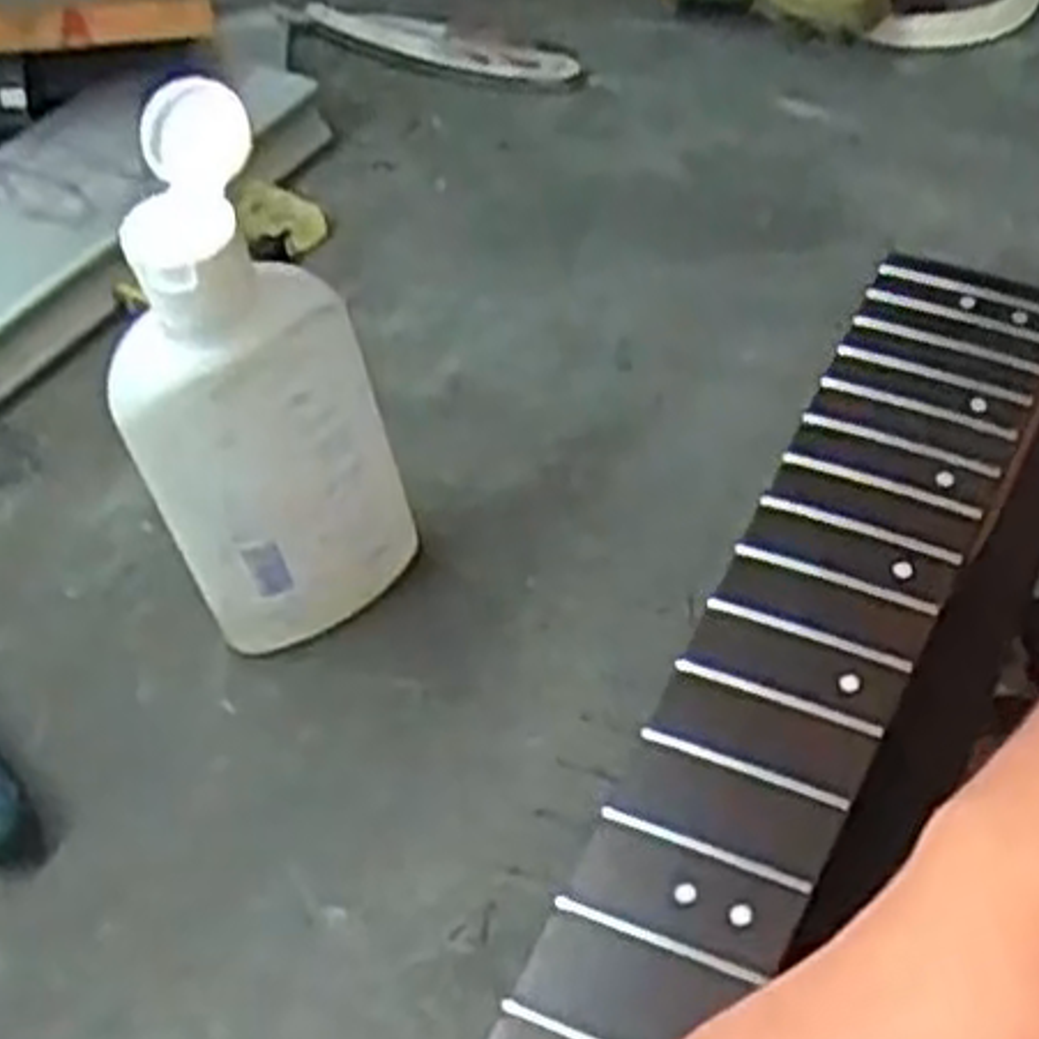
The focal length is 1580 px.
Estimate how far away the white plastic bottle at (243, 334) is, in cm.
41.4
